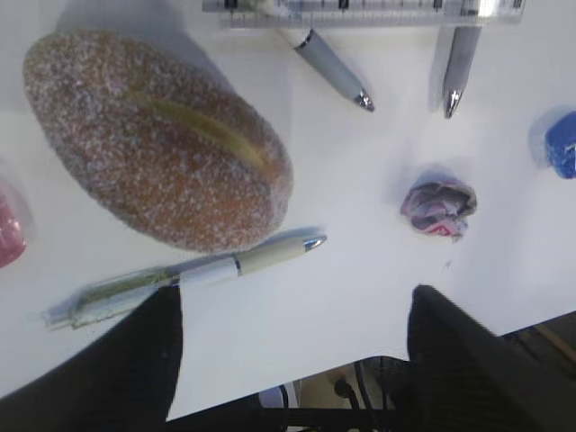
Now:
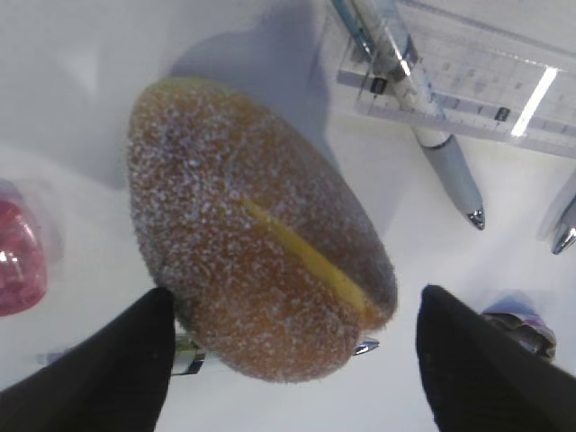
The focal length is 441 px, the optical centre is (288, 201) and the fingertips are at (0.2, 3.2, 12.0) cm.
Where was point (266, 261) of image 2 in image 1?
[160, 129]
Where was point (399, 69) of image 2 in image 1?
out of view
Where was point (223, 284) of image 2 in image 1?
[135, 158]
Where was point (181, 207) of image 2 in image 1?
[81, 114]
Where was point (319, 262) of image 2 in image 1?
[201, 120]
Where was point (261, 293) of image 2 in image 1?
[166, 155]
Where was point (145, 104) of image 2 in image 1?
[30, 56]
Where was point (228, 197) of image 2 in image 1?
[114, 96]
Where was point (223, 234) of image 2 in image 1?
[119, 120]
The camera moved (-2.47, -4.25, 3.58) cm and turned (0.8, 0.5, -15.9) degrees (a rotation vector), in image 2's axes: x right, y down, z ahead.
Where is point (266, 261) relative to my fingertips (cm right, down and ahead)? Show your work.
Match in image 1: (160, 129)
Lens distortion: small
With the camera's turn undone = (160, 129) rotated by (-0.8, -0.5, 15.9) degrees = (180, 102)
Disparity in y = 102 - 261 = -159 px
Pixels from centre = 102 - 201 = -99 px
Depth = (focal length · move down - pixels from centre · move ahead) / disparity = (441 · (-4.25) - (-99) · 3.58) / (-159) = (-1874.25 - (-354.42)) / (-159) = -1519.83 / (-159) = 9.6 cm
Right of the camera = (x - centre x) · depth / focal length = (266 - 288) · 9.6 / 441 = -0.5 cm
Down from the camera = (y - centre y) · depth / focal length = (261 - 201) · 9.6 / 441 = 1.3 cm
From the fingertips = (right, down, depth) - fingertips = (-0.5, 1.3, 9.6) - (0.2, 3.2, 12.0) = (-0.7, -1.9, -2.4) cm
Between the fingers? no
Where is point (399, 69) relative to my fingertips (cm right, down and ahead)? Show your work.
Match in image 1: out of view, so can't triangulate
Depth ≈ 14.0 cm
Right of the camera = (x - centre x) · depth / focal length = (399 - 288) · 14.0 / 441 = 3.5 cm
Down from the camera = (y - centre y) · depth / focal length = (69 - 201) · 14.0 / 441 = -4.2 cm
From the fingertips = (right, down, depth) - fingertips = (3.5, -4.2, 14.0) - (0.2, 3.2, 12.0) = (3.3, -7.4, 2.0) cm
Between the fingers? no
